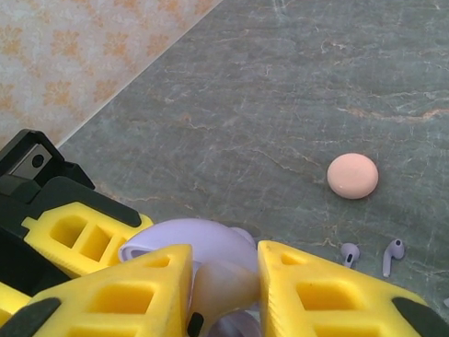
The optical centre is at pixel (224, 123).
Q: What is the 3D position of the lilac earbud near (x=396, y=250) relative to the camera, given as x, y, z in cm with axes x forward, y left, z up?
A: 31.0, -14.9, -11.1
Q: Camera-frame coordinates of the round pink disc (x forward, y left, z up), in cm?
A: 36.0, -12.9, -5.1
